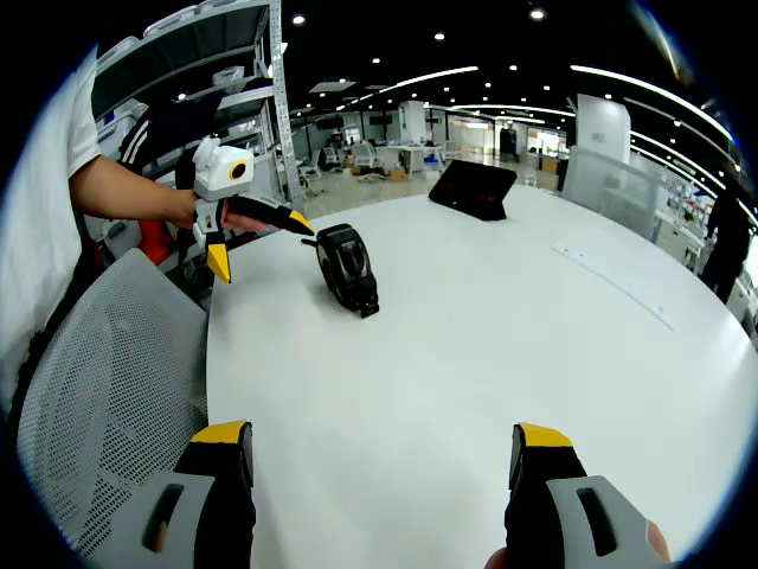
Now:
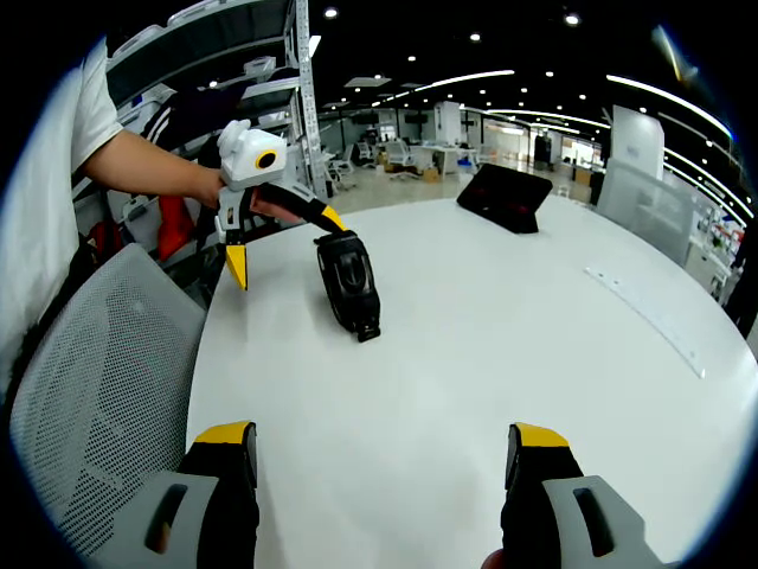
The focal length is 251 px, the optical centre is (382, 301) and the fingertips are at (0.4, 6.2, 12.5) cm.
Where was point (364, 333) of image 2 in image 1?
[366, 309]
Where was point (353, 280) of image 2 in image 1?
[355, 263]
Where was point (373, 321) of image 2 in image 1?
[372, 299]
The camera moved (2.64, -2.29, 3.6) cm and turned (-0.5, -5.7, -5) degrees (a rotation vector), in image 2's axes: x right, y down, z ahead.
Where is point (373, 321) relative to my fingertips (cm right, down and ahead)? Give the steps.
Same point in image 1: (372, 299)
Lens distortion: small
With the camera's turn undone = (372, 299) rotated by (0.5, 5.7, 5) degrees = (397, 297)
Shift in x = 397 - 373 = 24 px
Pixels from centre = 397 - 382 = 15 px
Depth = (focal length × move right - pixels from centre × move ahead) / shift = (251 × 2.64 - 15 × 3.6) / 24 = (662.64 - 54) / 24 = 608.64 / 24 = 25.4 cm
Right of the camera = (x - centre x) × depth / focal length = (373 - 382) × 25.4 / 251 = -0.9 cm
Down from the camera = (y - centre y) × depth / focal length = (321 - 301) × 25.4 / 251 = 2.0 cm
From the fingertips = (right, down, depth) - fingertips = (-0.9, 2.0, 25.4) - (0.4, 6.2, 12.5) = (-1.3, -4.2, 12.9) cm
Between the fingers? no
